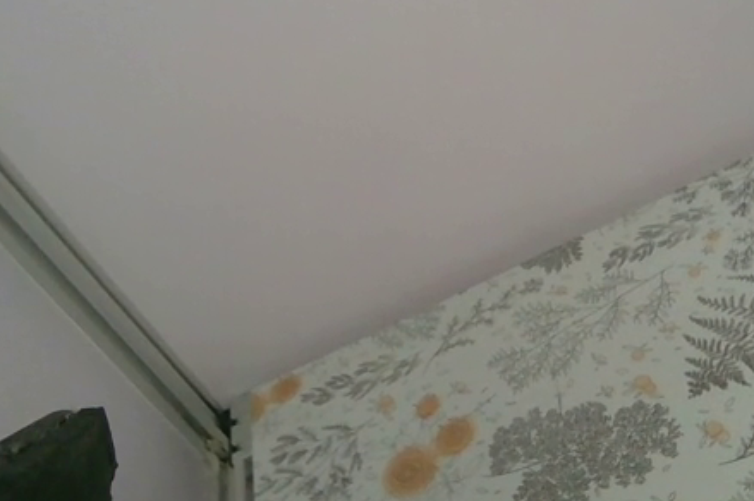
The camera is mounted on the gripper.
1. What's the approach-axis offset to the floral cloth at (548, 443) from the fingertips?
About 12.4 in
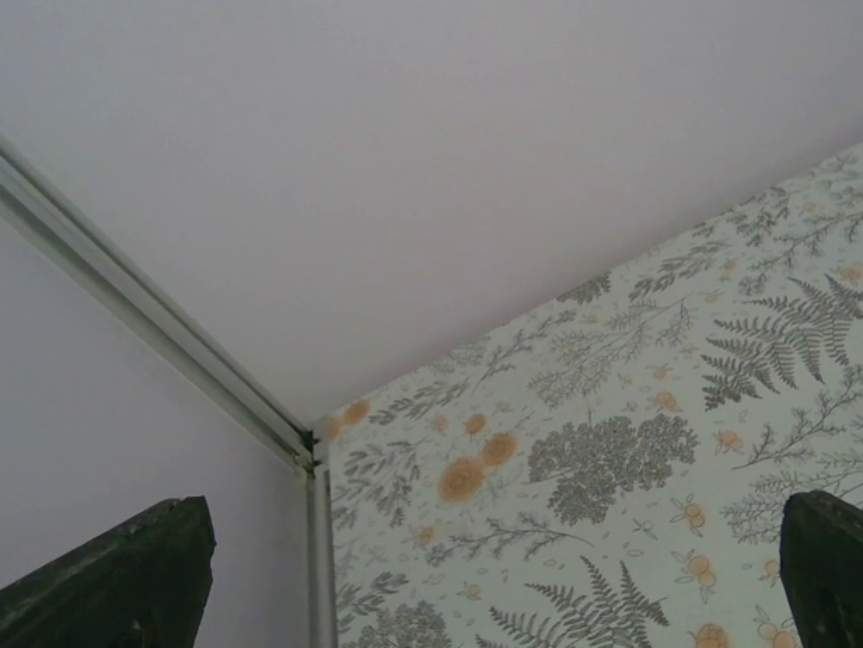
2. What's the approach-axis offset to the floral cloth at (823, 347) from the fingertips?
About 12.9 in
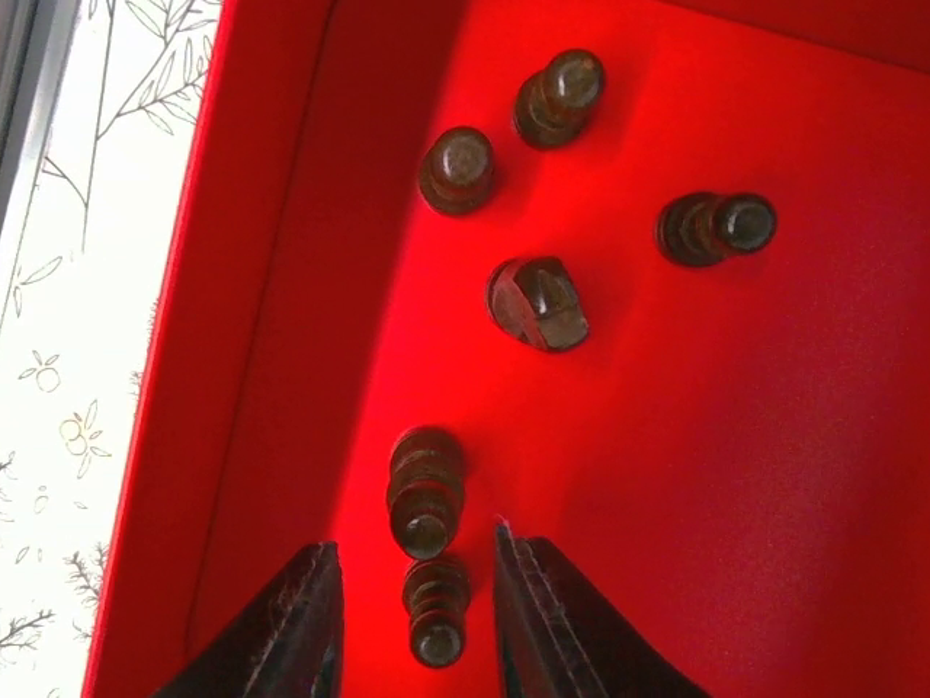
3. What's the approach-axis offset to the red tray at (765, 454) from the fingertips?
About 1.9 in
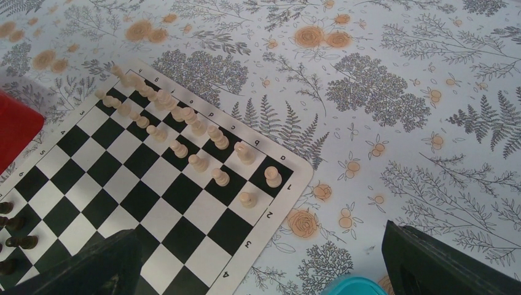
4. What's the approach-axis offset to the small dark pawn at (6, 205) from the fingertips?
About 7.5 in
